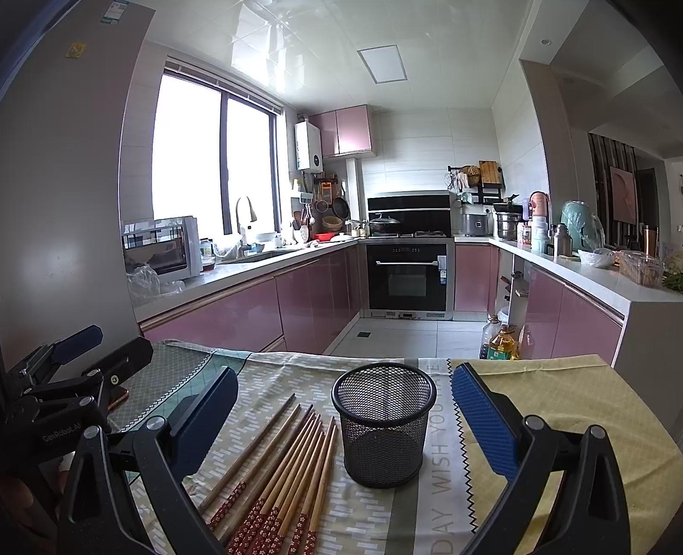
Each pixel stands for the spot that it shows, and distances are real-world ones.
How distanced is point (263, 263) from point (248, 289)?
0.179 metres

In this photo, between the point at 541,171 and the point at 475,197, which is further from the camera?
the point at 475,197

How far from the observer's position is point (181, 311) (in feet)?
2.357

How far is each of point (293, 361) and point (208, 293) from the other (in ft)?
1.859

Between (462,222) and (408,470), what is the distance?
2795 millimetres

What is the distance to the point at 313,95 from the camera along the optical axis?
2138 mm

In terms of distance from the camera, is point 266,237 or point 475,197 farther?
point 475,197

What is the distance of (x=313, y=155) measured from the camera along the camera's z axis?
2.530 m

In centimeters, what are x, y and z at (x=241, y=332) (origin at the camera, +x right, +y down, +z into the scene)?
(-40.4, 21.8, 99.2)

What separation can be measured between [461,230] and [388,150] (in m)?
1.196

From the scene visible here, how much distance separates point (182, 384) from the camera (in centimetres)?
36.8

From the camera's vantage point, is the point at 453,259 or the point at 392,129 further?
the point at 392,129

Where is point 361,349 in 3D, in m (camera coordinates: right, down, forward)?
(0.155, 0.551, 1.984)

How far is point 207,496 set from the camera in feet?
0.547

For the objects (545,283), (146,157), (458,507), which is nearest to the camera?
(458,507)

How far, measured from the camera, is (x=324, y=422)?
0.957 feet

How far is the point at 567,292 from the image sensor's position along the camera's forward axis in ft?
2.232

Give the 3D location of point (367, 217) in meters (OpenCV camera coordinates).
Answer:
(0.293, -0.680, 2.934)

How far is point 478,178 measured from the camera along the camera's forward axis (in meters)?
2.388

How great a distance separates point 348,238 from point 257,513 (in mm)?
2403

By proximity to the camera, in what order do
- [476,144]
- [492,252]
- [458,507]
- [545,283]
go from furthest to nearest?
1. [476,144]
2. [492,252]
3. [545,283]
4. [458,507]

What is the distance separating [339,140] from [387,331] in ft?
6.754

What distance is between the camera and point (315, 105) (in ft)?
7.854
